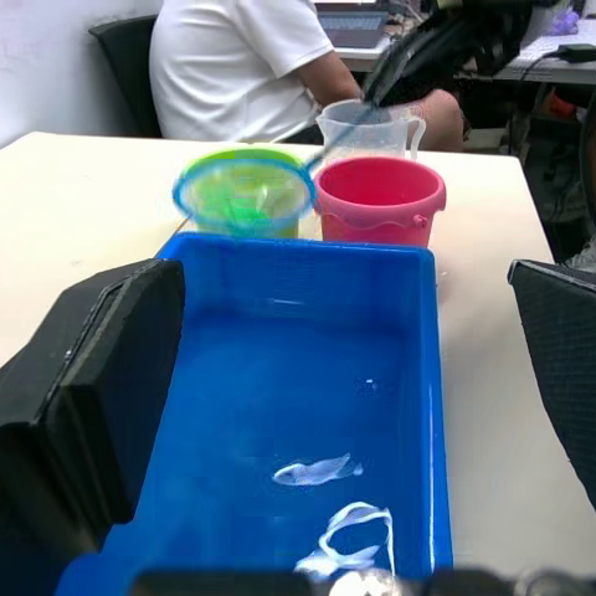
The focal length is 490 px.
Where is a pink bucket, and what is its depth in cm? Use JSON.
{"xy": [379, 183], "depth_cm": 44.3}
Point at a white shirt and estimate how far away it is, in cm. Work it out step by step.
Pixel: (224, 58)
Edge pixels: (150, 70), (294, 70)
Size in pixels = 294 - 150 = 144 px
Physical size ≈ 29.0 cm
Depth = focal length * physical size / size in pixels = 490 * 29.0 / 144 = 98.7 cm
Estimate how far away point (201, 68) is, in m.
0.95
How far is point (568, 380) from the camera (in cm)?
7.9
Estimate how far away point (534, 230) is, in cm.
52.1
